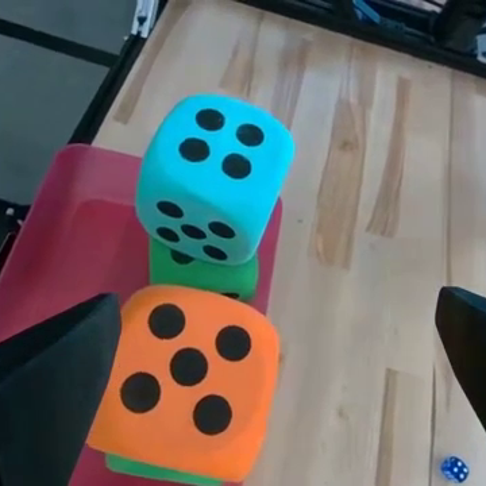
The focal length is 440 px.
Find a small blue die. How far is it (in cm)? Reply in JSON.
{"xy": [220, 149], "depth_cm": 25.2}
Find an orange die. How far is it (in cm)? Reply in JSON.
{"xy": [185, 405], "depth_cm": 18.9}
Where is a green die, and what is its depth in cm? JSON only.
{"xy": [230, 281], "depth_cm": 30.9}
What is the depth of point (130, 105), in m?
0.458
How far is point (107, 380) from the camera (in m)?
0.099
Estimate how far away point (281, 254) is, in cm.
41.0
